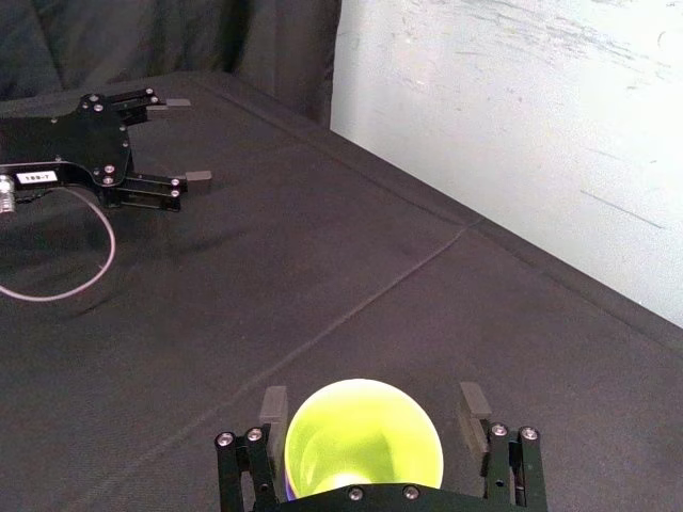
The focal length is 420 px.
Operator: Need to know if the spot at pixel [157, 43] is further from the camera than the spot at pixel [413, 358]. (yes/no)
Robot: Yes.
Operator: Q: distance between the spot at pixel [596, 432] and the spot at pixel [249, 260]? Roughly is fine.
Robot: 31 centimeters.
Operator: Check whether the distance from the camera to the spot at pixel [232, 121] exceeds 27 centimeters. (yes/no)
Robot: Yes.
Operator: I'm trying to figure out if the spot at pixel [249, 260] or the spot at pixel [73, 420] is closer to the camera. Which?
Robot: The spot at pixel [73, 420].
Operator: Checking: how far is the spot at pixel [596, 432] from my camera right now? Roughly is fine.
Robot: 30 centimeters.
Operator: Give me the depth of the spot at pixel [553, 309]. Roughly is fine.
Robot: 38 centimeters.
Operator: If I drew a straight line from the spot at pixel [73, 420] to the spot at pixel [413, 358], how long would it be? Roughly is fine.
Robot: 24 centimeters.
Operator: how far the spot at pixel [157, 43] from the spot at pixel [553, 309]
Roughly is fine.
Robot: 72 centimeters.
